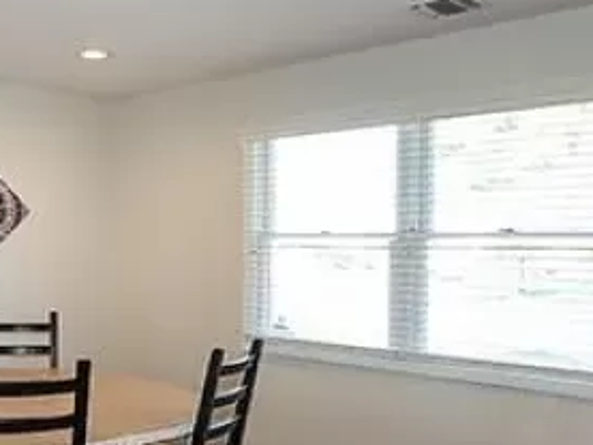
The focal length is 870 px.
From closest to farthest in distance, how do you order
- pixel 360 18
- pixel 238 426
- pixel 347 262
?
pixel 238 426 → pixel 360 18 → pixel 347 262

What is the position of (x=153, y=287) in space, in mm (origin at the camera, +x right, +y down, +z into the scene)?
(-874, 398, 5260)

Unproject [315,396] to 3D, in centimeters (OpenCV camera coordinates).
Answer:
(9, 90, 453)

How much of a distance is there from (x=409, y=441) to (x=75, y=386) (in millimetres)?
2038

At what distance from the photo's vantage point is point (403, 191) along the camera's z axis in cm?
430

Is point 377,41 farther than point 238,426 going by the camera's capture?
Yes

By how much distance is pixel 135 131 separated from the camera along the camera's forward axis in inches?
211

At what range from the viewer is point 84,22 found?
11.9ft

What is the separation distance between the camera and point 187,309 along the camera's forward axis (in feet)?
16.7

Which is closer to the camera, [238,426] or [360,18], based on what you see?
[238,426]

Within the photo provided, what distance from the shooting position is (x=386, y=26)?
3.97 metres

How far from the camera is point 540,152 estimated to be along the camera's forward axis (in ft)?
12.8

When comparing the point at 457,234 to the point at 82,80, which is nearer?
the point at 457,234

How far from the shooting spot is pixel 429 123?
13.8 ft

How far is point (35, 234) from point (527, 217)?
8.82ft

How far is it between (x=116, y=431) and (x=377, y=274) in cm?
185

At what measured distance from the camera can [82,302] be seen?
5.30m

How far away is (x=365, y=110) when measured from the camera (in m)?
4.40

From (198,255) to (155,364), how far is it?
76cm

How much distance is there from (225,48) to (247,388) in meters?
1.78

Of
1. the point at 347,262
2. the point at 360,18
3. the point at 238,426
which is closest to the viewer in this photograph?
the point at 238,426

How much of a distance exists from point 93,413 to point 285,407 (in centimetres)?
172

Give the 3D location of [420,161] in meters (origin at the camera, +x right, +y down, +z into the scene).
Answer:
(0.54, -0.27, 4.25)
